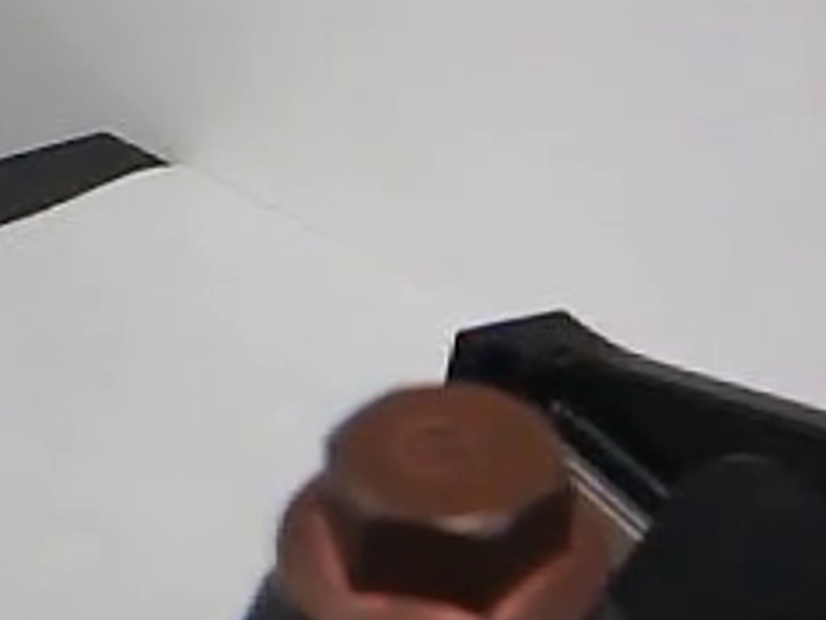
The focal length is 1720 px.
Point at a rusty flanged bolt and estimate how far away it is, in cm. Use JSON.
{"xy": [446, 541], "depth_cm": 9.7}
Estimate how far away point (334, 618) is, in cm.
9.9
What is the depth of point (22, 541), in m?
0.581
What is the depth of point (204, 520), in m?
0.623
